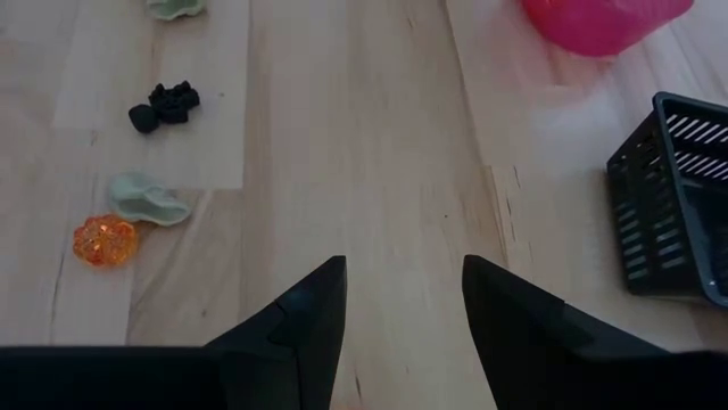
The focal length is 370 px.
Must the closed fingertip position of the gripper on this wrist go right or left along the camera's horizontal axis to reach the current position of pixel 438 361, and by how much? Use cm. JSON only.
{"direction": "right", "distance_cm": 2.3}

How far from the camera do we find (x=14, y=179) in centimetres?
17.1

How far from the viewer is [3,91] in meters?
0.186

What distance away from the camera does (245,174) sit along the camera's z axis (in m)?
0.193

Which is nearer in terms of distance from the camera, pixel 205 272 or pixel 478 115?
pixel 205 272

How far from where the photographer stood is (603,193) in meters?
0.234

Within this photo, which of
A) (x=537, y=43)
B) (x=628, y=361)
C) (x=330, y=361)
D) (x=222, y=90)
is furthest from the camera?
(x=537, y=43)

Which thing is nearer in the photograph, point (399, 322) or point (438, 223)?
point (399, 322)

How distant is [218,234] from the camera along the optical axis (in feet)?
0.588

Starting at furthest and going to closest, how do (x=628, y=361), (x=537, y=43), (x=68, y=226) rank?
(x=537, y=43) → (x=68, y=226) → (x=628, y=361)

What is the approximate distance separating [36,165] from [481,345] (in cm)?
21.1

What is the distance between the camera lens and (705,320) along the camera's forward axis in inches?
8.39

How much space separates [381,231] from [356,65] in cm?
11.0

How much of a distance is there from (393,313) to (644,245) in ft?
0.459

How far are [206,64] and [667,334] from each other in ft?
0.994

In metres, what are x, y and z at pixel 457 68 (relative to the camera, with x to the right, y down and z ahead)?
(0.061, -0.093, 0.250)

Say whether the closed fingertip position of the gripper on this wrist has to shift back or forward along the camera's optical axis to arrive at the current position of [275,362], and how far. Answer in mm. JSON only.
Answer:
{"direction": "back", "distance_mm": 58}

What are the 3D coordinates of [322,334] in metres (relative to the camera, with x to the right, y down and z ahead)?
(-0.009, 0.026, 0.075)

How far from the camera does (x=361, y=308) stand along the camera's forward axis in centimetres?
17.9

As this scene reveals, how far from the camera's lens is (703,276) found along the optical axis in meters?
0.161

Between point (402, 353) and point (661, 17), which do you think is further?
point (661, 17)

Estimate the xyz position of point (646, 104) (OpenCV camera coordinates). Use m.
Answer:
(0.208, -0.076, 0.273)

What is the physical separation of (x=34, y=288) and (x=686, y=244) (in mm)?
289

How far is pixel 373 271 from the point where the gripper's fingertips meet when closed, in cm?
7.9

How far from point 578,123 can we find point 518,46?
0.072 metres

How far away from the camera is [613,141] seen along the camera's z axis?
0.252 metres

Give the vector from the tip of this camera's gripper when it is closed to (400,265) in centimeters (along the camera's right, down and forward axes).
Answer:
(0.7, 1.2, 8.1)
